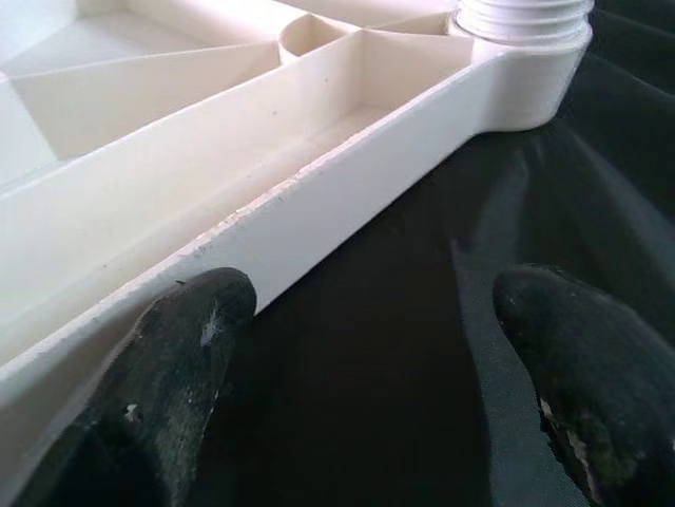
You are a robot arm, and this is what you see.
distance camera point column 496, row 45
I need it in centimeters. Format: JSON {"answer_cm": 17.0}
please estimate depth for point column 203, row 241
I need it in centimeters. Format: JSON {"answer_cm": 9.2}
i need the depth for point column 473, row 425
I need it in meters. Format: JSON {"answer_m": 0.101}
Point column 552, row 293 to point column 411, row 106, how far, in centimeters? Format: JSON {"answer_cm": 7.2}
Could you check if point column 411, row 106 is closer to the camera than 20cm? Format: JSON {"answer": true}
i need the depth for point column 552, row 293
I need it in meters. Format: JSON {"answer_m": 0.079}
